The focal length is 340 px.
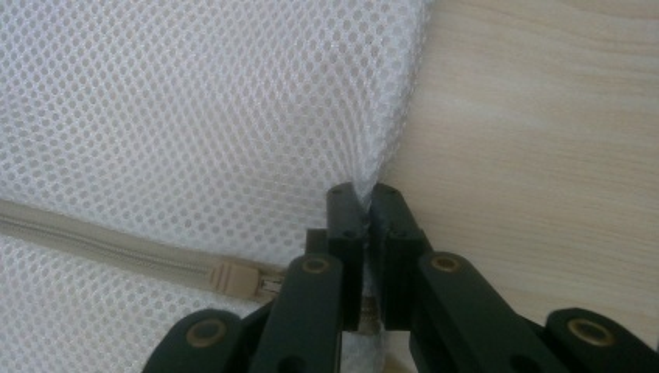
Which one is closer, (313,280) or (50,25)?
(313,280)

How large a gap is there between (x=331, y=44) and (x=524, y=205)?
94 mm

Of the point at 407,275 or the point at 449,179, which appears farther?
the point at 449,179

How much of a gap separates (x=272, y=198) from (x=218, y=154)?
24 millimetres

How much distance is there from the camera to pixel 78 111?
0.123m

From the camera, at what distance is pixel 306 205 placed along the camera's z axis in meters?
0.113

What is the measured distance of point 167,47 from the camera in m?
0.114

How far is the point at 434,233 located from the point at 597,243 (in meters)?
0.062

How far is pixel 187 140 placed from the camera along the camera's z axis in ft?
0.388

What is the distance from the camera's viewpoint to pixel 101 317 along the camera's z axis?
125 millimetres

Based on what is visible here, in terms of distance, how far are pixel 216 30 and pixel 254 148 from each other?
0.134 ft

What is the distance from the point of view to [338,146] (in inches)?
4.27

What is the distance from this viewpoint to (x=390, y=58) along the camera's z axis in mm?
99

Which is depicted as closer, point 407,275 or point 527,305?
point 407,275

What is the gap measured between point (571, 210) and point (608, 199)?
0.014 m

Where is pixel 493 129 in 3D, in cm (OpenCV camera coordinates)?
(6.3, -2.1, 12.8)

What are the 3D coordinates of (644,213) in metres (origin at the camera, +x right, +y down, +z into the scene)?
(0.120, 0.011, 0.127)

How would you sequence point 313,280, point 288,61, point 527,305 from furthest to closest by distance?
point 527,305 > point 288,61 > point 313,280

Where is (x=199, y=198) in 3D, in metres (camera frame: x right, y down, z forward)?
(-0.046, 0.004, 0.119)

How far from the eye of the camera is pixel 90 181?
0.126 meters

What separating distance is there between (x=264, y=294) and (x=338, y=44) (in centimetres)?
8.4

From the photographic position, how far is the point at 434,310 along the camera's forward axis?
2.44 inches

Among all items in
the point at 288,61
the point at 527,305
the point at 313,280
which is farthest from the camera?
the point at 527,305
